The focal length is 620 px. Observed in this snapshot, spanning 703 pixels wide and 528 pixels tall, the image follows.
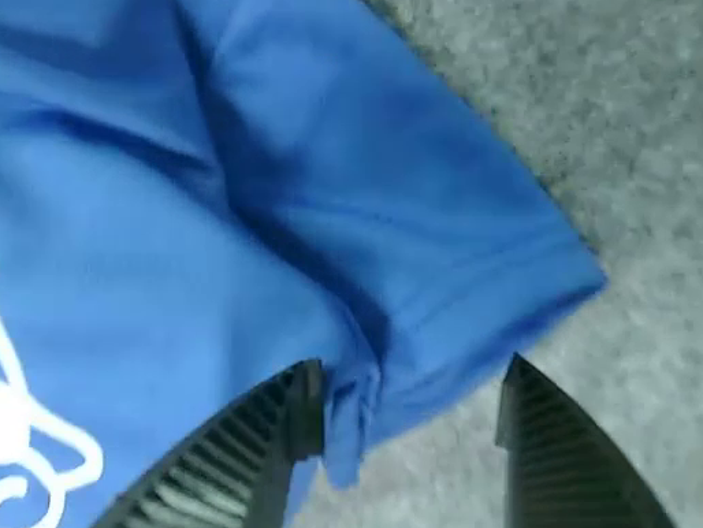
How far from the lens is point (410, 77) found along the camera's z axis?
14.2 cm

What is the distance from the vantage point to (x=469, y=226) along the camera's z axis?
14.2cm

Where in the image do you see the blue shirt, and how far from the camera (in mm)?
(194, 192), 131 mm

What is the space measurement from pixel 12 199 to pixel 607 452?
11.4cm

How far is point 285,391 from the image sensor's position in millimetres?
120

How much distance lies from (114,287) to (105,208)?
16 millimetres

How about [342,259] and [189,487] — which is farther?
[342,259]

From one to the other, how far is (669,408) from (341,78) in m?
0.114

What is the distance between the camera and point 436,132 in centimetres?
14.4

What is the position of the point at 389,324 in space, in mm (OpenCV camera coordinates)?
(9, 14, 146)

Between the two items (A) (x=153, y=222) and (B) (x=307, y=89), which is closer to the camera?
(A) (x=153, y=222)

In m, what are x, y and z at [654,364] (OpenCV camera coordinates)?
(0.075, 0.025, 0.152)

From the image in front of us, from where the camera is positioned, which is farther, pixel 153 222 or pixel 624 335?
pixel 624 335

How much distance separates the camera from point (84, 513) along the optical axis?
0.146 metres

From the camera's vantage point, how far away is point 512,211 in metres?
0.142

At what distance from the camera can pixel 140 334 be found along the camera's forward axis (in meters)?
0.123

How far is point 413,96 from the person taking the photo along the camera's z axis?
0.142 m

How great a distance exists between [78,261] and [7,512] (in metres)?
0.071
